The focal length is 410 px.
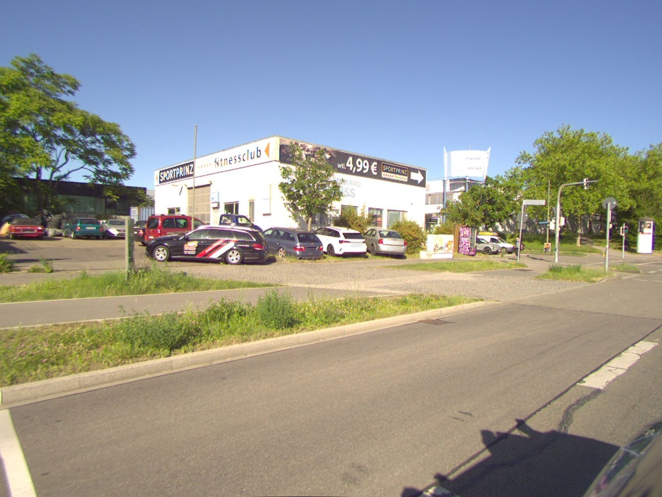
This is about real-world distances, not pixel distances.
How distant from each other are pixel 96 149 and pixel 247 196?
68.7 ft

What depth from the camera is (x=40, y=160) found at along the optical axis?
31052 millimetres

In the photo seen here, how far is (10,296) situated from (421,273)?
40.4 ft

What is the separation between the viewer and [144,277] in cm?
923

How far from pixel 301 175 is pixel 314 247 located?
530 cm

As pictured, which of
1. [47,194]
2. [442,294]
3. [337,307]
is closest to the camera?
[337,307]

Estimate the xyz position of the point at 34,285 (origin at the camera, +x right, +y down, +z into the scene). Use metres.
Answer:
(-6.34, 0.78, 8.40)

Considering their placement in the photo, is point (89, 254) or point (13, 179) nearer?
point (89, 254)

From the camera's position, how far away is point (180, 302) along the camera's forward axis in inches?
305

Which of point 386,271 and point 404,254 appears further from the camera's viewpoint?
point 404,254

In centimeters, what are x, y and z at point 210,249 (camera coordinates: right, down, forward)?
(-462, 2, 1548)

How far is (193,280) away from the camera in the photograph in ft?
33.1

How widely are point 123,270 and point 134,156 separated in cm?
3560

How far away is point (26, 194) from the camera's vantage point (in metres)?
38.7

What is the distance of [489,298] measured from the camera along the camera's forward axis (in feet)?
37.0

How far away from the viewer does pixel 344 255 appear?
20.4 metres

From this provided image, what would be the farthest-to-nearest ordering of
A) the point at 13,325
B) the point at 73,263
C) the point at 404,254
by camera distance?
1. the point at 404,254
2. the point at 73,263
3. the point at 13,325

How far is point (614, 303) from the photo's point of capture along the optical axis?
10834 mm

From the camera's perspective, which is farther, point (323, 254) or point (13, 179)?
point (13, 179)

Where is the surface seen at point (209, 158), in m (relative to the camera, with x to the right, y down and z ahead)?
(-8.51, -6.07, 28.20)

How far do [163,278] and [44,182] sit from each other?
128ft

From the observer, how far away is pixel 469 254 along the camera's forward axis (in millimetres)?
25817

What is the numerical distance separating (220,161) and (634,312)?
23.7m
